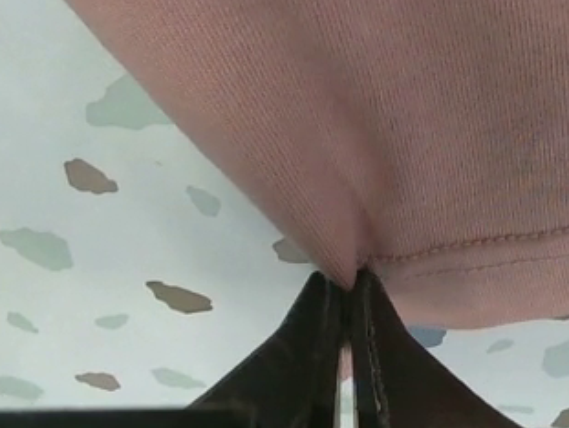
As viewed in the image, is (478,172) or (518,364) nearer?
(478,172)

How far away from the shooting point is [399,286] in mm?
152

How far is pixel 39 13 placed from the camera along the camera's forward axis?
11.2 centimetres

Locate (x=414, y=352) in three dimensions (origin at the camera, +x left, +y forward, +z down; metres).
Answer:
(-0.018, 0.099, 0.019)

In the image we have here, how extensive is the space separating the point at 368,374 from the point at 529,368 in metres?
0.100

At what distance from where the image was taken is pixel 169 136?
128mm

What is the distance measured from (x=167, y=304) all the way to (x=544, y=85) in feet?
0.310

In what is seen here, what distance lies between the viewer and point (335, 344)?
11.0 centimetres

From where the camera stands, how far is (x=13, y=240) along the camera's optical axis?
152 millimetres

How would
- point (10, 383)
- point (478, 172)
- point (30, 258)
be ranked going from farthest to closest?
1. point (10, 383)
2. point (30, 258)
3. point (478, 172)

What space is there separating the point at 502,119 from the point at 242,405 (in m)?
0.070

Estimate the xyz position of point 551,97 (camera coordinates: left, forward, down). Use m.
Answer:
(-0.045, 0.117, -0.020)

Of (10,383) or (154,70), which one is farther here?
(10,383)

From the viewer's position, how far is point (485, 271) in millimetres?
147

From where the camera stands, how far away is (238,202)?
0.457ft

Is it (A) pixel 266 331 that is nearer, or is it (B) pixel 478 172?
(B) pixel 478 172

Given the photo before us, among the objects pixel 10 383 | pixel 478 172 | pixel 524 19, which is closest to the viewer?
pixel 524 19

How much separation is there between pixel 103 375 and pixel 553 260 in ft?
0.379

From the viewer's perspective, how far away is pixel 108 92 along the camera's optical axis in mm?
122

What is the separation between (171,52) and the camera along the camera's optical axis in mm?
115

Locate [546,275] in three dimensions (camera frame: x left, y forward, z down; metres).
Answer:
(-0.055, 0.146, 0.013)

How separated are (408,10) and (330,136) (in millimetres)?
27

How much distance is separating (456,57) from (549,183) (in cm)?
3.4
